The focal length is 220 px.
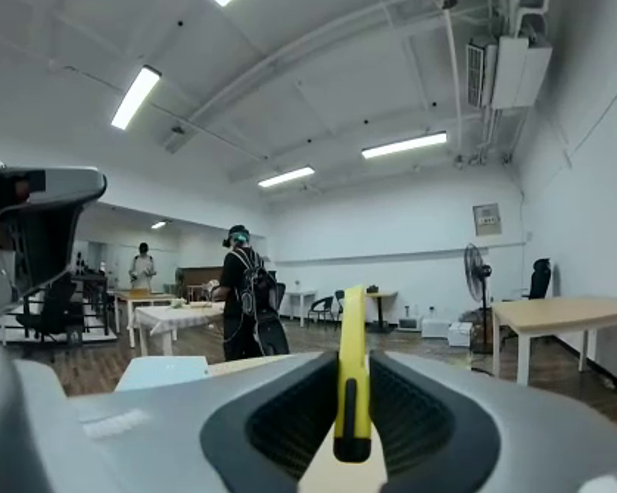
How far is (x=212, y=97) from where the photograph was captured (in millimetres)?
2710

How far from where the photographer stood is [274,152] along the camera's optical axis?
13.892ft

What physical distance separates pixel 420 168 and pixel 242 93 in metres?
3.494

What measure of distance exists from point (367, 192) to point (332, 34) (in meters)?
3.232

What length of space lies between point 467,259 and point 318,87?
3.132 meters

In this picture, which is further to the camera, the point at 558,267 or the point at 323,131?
the point at 323,131

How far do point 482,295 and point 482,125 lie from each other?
2.656m

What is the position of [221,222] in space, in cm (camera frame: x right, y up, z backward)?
(-194.8, 51.3, -494.4)

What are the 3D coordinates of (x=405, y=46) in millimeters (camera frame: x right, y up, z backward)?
(963, 2229, -1769)

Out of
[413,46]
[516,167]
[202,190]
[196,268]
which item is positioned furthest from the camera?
[196,268]

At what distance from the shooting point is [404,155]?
370.7 cm

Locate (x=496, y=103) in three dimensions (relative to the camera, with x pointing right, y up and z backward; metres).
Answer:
(2.048, 1.645, -1.660)

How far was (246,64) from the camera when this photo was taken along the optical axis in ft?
7.635

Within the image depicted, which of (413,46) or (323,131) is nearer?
(413,46)

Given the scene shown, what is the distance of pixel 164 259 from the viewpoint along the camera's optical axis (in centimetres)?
743.6

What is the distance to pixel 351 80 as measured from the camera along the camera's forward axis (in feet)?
7.921

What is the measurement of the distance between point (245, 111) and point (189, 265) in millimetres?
6258

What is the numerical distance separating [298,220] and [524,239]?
5042mm

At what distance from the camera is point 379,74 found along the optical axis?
7.380 ft

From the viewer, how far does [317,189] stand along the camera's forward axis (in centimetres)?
500.0

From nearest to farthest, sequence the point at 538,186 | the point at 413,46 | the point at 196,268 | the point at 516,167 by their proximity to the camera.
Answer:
1. the point at 413,46
2. the point at 538,186
3. the point at 516,167
4. the point at 196,268

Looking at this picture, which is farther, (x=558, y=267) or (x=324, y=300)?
(x=324, y=300)

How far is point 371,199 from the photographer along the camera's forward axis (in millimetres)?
4597
